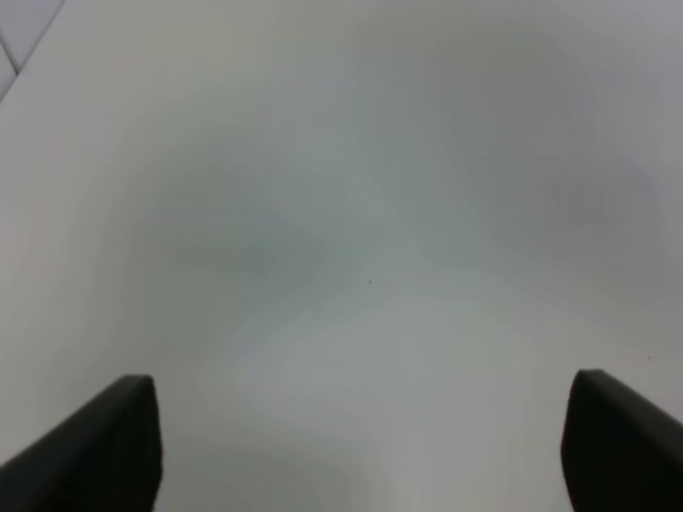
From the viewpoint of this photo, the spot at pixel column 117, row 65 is 464 mm away.
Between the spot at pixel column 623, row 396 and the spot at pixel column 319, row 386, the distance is 241 mm.
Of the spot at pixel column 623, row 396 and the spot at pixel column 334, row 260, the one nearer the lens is the spot at pixel column 623, row 396.
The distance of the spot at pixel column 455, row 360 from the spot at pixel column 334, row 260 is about 90 mm.
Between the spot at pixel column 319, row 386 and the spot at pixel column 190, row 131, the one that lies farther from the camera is the spot at pixel column 190, row 131.
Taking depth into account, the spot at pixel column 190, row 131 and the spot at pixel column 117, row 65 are 85 mm apart.
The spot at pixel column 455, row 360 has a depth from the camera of 351 mm.
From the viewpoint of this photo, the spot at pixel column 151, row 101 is 445 mm away.
